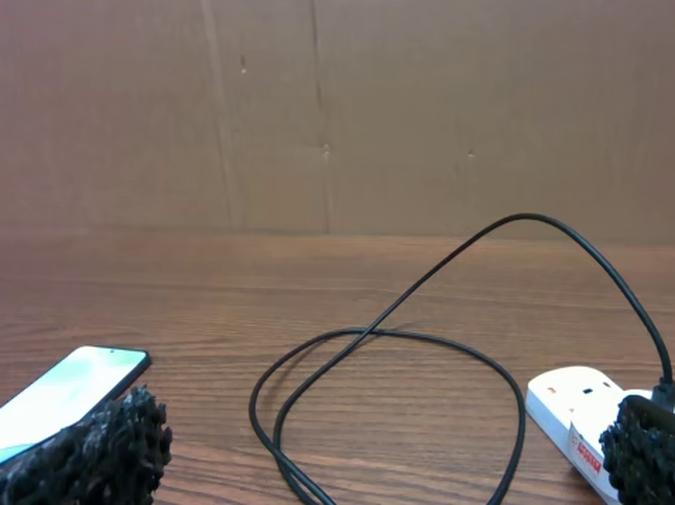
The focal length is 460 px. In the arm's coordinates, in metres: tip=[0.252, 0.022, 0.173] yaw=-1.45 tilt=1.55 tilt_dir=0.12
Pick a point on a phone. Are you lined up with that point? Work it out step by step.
Phone: pixel (95, 373)
Where the gripper would land if it went straight down: below the image
Offset right in the image ≈ -0.252 m
Offset up in the image ≈ 0.222 m
Image right, in the arm's axes = (cos(yaw), sin(yaw)) = (cos(-1.45), sin(-1.45)) = (0.121, -0.993)
Image up, in the arm's axes = (-sin(yaw), cos(yaw)) = (0.993, 0.121)
Move = offset right * image right + offset up * image up = -0.252 * (0.121, -0.993) + 0.222 * (0.993, 0.121) = (0.190, 0.277) m
Goal = tip + move = (0.252, 0.022) + (0.190, 0.277) = (0.442, 0.299) m
Distance to move = sqrt(0.190^2 + 0.277^2) = 0.336 m
Lined up (within 0.02 m)? 0.336 >= 0.02, so no
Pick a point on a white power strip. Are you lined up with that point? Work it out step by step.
White power strip: pixel (575, 397)
Where the gripper would land if it went straight down: below the image
Offset right in the image ≈ 0.122 m
Offset up in the image ≈ 0.170 m
Image right, in the arm's axes = (cos(yaw), sin(yaw)) = (cos(-1.45), sin(-1.45)) = (0.121, -0.993)
Image up, in the arm's axes = (-sin(yaw), cos(yaw)) = (0.993, 0.121)
Move = offset right * image right + offset up * image up = 0.122 * (0.121, -0.993) + 0.170 * (0.993, 0.121) = (0.184, -0.101) m
Goal = tip + move = (0.252, 0.022) + (0.184, -0.101) = (0.436, -0.079) m
Distance to move = sqrt(0.184^2 + (-0.101)^2) = 0.210 m
Lined up (within 0.02 m)? 0.210 >= 0.02, so no
